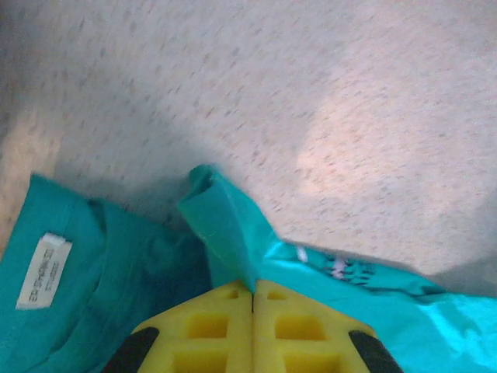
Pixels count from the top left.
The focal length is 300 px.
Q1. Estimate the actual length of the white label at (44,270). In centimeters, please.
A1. Maybe 4.2 centimeters.

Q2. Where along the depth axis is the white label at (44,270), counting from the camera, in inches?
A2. The white label at (44,270) sits about 6.5 inches away.

